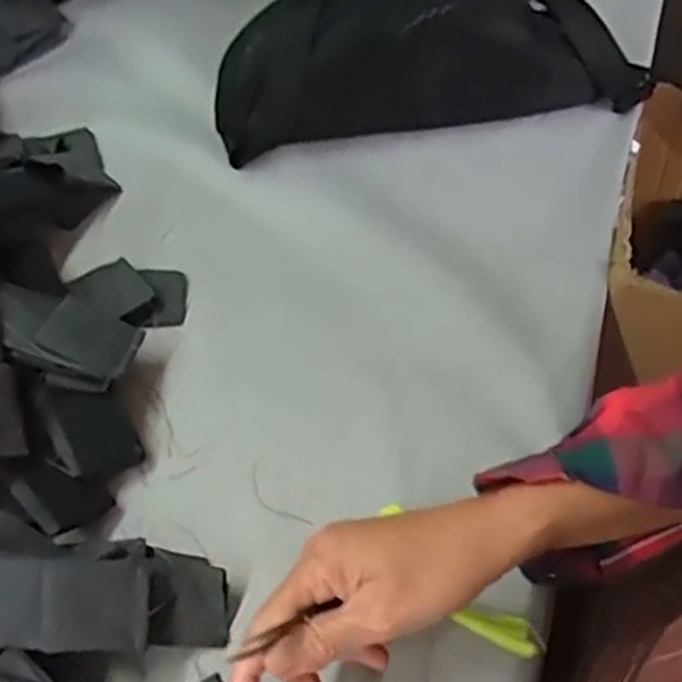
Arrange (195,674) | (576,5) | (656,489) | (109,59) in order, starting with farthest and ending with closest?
(109,59)
(576,5)
(195,674)
(656,489)

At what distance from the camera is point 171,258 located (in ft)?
1.84

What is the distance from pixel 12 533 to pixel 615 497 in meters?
0.30

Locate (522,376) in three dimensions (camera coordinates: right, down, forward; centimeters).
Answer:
(11.3, 2.4, 50.4)

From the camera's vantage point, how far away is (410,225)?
56.4 centimetres

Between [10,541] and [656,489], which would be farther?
[10,541]

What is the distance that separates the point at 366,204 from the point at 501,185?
95mm

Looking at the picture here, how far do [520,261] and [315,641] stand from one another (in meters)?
0.31

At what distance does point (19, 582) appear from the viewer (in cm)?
38.8

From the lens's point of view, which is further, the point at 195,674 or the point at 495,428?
the point at 495,428

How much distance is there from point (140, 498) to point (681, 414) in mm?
299

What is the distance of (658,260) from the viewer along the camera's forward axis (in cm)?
102.5

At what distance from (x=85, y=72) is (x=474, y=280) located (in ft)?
1.16

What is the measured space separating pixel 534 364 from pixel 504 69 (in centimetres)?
22.8

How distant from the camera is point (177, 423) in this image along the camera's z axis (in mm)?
499

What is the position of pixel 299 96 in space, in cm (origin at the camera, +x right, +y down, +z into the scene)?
(-2.7, -16.3, 58.6)

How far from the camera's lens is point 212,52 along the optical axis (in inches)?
25.70

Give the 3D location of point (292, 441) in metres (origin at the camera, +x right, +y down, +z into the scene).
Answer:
(-0.029, 0.062, 0.489)

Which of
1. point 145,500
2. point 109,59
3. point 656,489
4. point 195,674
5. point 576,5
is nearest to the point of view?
point 656,489

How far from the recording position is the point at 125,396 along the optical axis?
1.667 feet

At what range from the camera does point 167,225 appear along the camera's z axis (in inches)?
22.70

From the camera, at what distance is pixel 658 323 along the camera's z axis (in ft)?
1.73

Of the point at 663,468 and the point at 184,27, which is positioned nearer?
the point at 663,468
